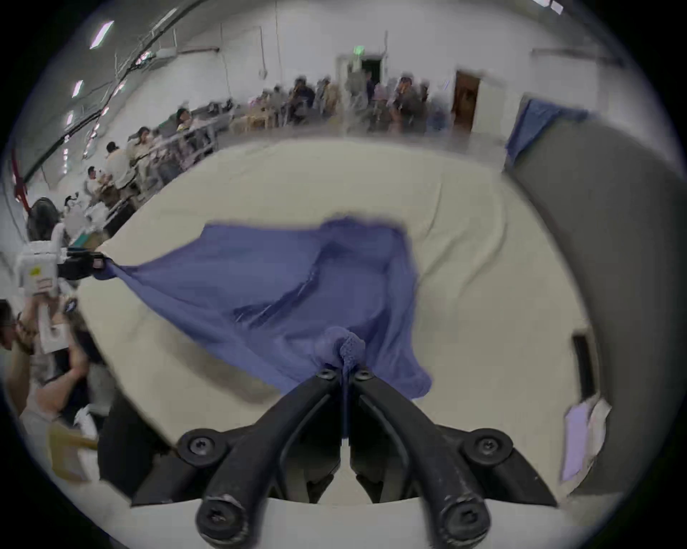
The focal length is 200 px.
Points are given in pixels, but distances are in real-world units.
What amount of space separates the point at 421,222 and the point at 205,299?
49.7cm

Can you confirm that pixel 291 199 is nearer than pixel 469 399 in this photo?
No

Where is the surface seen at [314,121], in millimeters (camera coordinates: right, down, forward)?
(-673, -3559, 3824)

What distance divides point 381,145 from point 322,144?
335 mm

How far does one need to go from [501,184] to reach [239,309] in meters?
1.101

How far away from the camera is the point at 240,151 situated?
3.531 feet

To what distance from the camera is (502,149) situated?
11.707 ft

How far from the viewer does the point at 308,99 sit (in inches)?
129.90

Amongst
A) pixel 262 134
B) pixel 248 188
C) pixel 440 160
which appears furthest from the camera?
pixel 262 134

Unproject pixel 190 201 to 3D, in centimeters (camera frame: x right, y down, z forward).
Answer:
(-64.9, -31.1, 67.0)

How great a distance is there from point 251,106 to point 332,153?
523.4 centimetres

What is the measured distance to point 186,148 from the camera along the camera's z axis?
122.6 centimetres

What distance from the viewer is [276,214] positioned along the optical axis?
53.8 centimetres

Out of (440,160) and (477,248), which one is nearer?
(477,248)

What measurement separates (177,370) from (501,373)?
57.1 centimetres

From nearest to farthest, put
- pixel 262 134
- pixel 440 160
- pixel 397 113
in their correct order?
pixel 440 160 → pixel 397 113 → pixel 262 134

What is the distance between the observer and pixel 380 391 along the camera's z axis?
0.086 m

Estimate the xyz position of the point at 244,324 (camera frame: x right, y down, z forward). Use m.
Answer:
(-0.115, 0.058, 0.215)

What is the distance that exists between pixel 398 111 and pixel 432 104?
225.0 cm

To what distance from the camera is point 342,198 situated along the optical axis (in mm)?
580

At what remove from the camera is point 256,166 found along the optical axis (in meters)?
0.832

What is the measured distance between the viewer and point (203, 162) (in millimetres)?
1073
